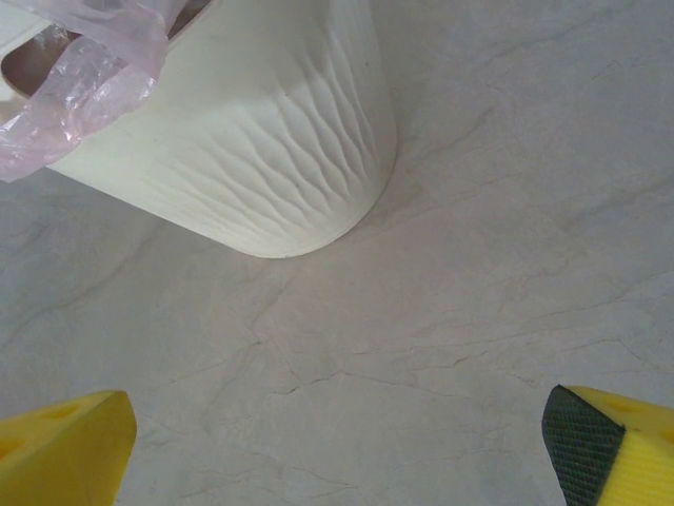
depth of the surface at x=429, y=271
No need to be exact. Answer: 342 mm.
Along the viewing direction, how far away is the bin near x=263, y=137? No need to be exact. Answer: 211 mm.
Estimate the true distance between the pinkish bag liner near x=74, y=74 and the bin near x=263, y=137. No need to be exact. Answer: 89 mm.
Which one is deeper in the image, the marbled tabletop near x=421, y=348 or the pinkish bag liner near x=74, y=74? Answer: The marbled tabletop.
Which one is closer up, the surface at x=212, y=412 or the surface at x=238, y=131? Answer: The surface at x=238, y=131.
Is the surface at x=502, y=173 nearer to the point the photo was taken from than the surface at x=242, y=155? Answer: No.
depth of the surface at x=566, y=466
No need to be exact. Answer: 87 mm.
